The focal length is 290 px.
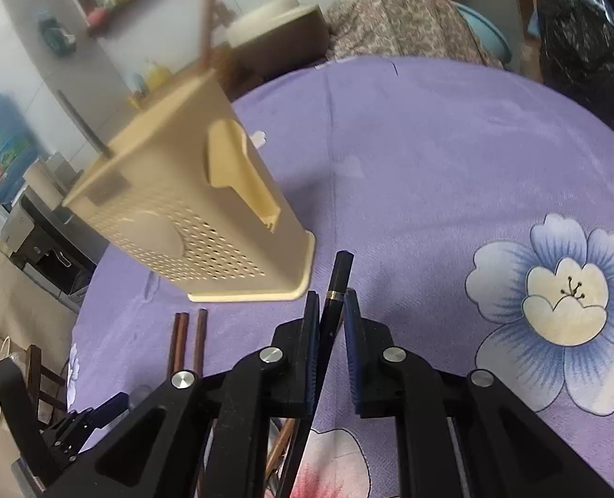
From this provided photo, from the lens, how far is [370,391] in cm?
7.0

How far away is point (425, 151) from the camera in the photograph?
236 mm

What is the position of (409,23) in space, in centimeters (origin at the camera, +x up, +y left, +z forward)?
(54.1, -23.8, 49.8)

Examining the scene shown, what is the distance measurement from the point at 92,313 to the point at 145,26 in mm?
1096

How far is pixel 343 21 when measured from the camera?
57.9 cm

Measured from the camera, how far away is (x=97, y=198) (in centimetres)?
14.1

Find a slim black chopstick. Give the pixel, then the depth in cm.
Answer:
(338, 285), 13.0 cm

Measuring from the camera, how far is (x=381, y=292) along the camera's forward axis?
186mm

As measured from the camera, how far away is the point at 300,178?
29.4 centimetres

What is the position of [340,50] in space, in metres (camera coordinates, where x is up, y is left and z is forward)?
(0.487, -0.074, 0.578)

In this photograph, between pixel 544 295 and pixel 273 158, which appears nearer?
pixel 544 295

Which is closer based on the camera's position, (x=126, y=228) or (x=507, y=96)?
(x=126, y=228)

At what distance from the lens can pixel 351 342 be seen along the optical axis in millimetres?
90

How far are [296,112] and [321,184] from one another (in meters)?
0.18

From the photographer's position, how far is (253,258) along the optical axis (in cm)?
17.6

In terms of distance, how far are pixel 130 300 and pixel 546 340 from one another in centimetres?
41.3

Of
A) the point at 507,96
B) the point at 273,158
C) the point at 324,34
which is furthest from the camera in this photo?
the point at 324,34

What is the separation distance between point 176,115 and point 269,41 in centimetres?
57.2
